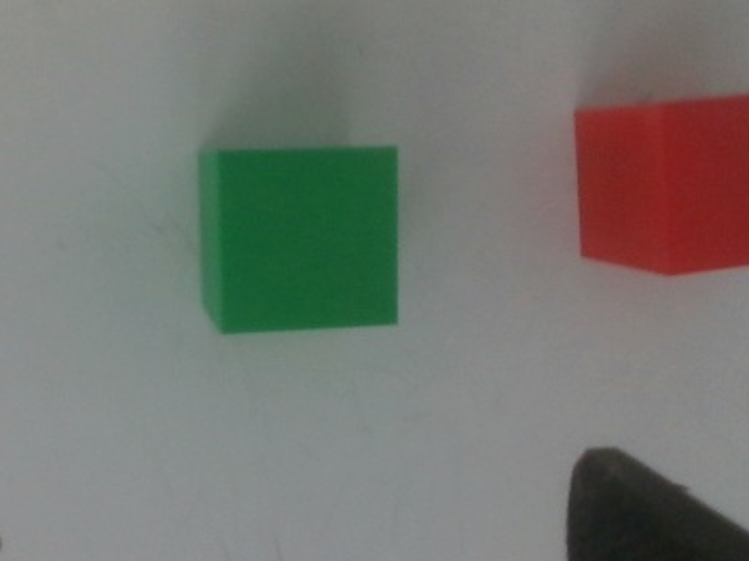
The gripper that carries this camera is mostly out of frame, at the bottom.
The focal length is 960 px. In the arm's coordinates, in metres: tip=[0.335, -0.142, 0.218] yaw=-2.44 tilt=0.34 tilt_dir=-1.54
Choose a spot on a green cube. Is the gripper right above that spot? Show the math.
Green cube: at (297, 204)
Going straight down, the gripper lands at: (141, 341)
Offset right in the image ≈ 0.038 m
Offset up in the image ≈ 0.041 m
Image right, in the arm's axes = (cos(yaw), sin(yaw)) = (cos(-2.44), sin(-2.44)) = (-0.764, -0.645)
Image up, in the arm's axes = (-sin(yaw), cos(yaw)) = (0.645, -0.764)
Move = offset right * image right + offset up * image up = 0.038 * (-0.764, -0.645) + 0.041 * (0.645, -0.764) = (-0.003, -0.056) m
Goal = tip + move = (0.335, -0.142) + (-0.003, -0.056) = (0.332, -0.198) m
Distance to move = sqrt((-0.003)^2 + (-0.056)^2) = 0.056 m
Lined up (within 0.02 m)? 0.056 >= 0.02, so no
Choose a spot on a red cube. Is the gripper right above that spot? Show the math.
Red cube: at (701, 166)
Going straight down, the gripper lands at: (141, 341)
Offset right in the image ≈ 0.144 m
Offset up in the image ≈ 0.047 m
Image right, in the arm's axes = (cos(yaw), sin(yaw)) = (cos(-2.44), sin(-2.44)) = (-0.764, -0.645)
Image up, in the arm's axes = (-sin(yaw), cos(yaw)) = (0.645, -0.764)
Move = offset right * image right + offset up * image up = 0.144 * (-0.764, -0.645) + 0.047 * (0.645, -0.764) = (-0.080, -0.129) m
Goal = tip + move = (0.335, -0.142) + (-0.080, -0.129) = (0.255, -0.271) m
Distance to move = sqrt((-0.080)^2 + (-0.129)^2) = 0.152 m
Lined up (within 0.02 m)? 0.152 >= 0.02, so no
